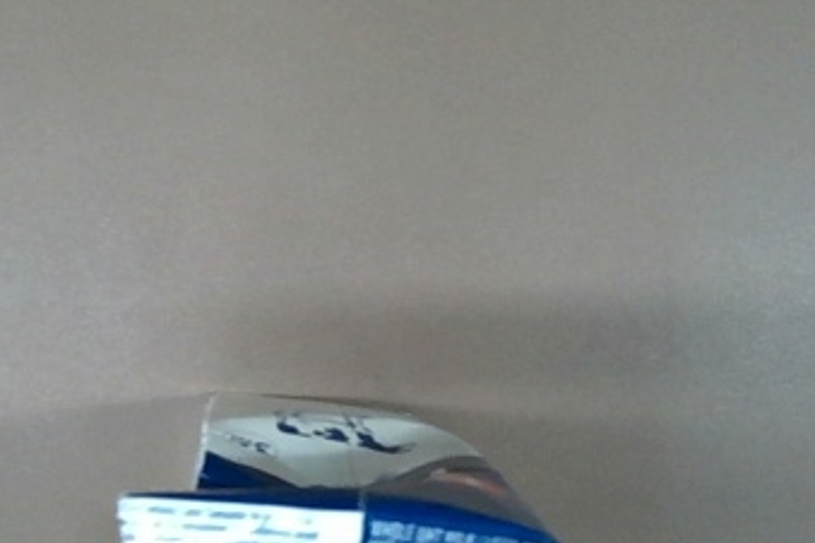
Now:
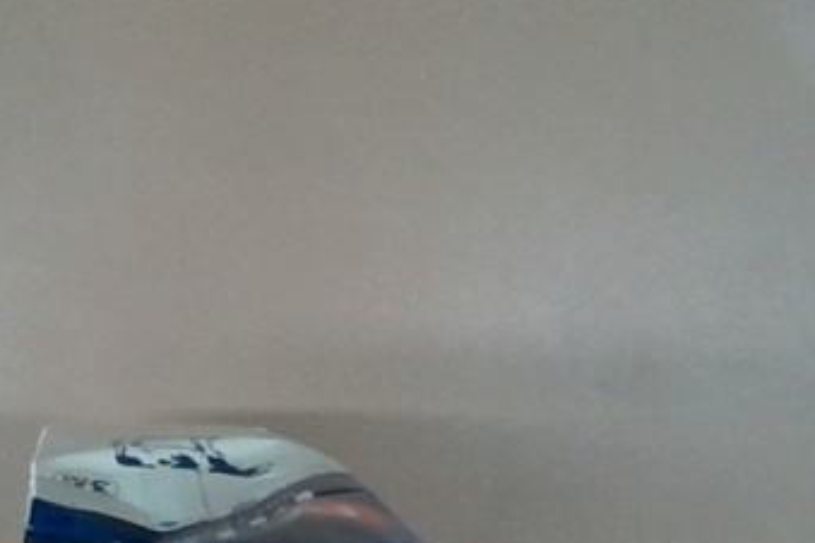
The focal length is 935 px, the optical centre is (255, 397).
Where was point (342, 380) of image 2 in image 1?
out of view
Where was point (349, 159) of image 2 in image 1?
out of view
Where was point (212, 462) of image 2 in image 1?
moved
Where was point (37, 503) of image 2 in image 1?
moved
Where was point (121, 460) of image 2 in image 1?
moved
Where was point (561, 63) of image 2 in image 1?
out of view
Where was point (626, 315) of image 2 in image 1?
out of view
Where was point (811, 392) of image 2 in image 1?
out of view
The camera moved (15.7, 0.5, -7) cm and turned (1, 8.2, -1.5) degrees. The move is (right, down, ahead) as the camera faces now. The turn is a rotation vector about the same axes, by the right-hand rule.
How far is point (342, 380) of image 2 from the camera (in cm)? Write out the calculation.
In image 1: out of view, so can't triangulate
Depth ~ 42.8 cm
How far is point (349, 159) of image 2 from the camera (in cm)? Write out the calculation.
In image 1: out of view, so can't triangulate
Depth ~ 42.2 cm
